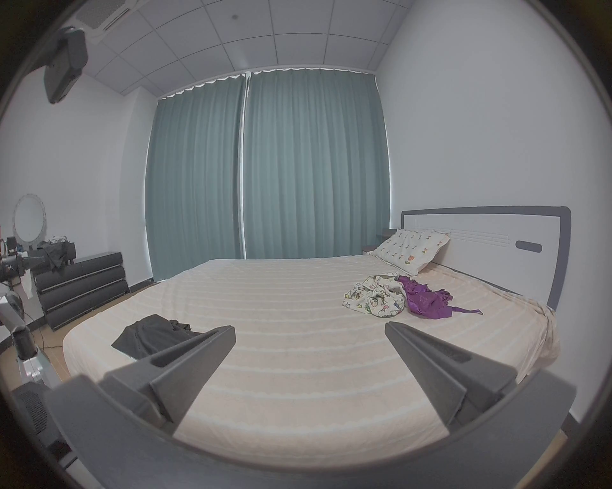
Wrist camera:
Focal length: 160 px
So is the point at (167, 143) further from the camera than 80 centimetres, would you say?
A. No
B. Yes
B.
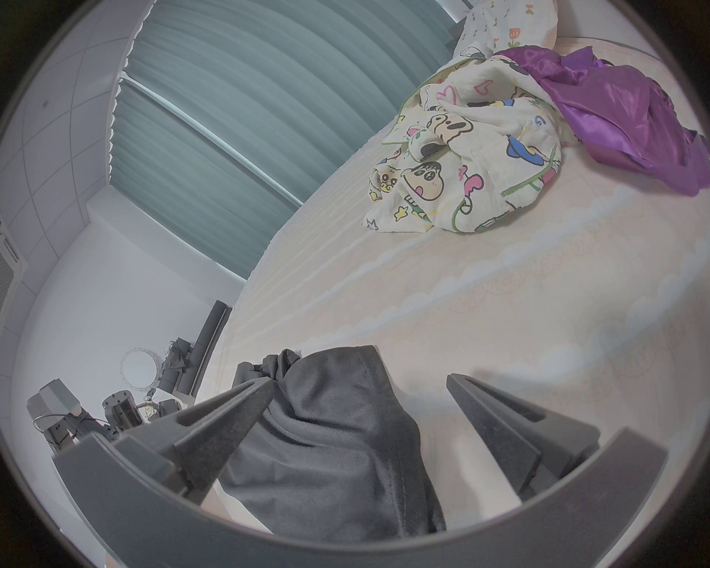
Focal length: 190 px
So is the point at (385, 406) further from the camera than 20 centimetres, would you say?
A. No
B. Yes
A.
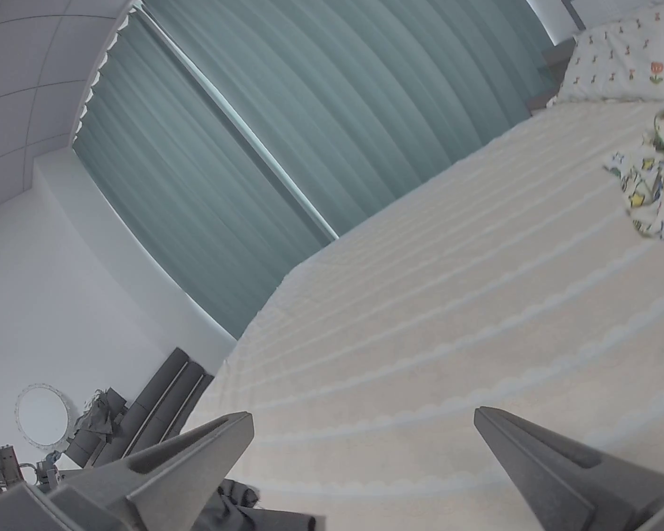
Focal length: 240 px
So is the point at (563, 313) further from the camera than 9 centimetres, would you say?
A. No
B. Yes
B.
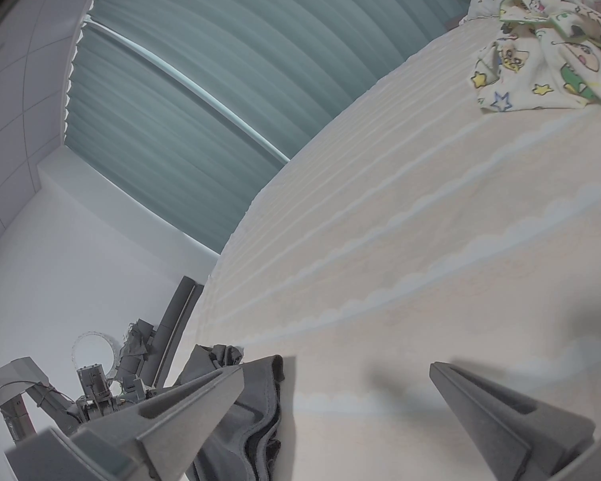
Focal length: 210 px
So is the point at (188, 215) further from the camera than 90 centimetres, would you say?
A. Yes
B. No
A.
